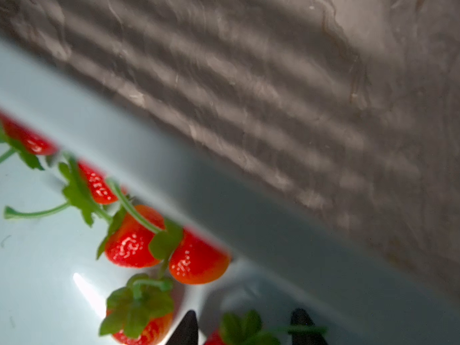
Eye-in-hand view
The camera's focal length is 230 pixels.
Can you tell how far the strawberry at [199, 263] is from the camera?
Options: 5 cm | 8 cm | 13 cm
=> 8 cm
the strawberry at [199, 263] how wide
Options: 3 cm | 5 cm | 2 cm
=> 2 cm
